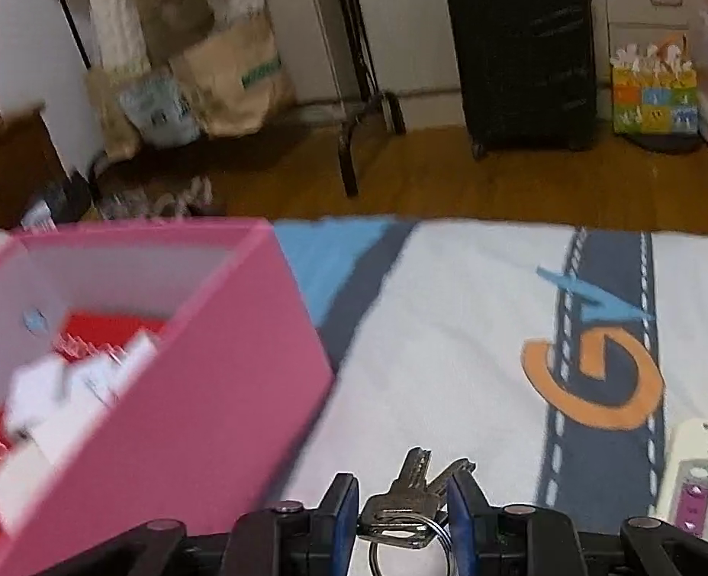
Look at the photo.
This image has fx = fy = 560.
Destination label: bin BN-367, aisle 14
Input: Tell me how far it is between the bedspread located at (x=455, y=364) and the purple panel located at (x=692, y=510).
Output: Approximately 5.9 in.
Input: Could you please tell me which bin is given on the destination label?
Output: Bin BN-367
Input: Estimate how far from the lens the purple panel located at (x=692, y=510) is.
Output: Approximately 7.7 in.
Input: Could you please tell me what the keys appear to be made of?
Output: The keys appear to be made of metal.
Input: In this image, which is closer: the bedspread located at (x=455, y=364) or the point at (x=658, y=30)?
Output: The bedspread located at (x=455, y=364).
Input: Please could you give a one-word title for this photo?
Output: Keys
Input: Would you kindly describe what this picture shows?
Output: A gripper holds some keys on a ring above a patterned fabric surface, beside a pink open box with red and white items inside, with bags and a dark suitcase-like object on a wooden floor behind.
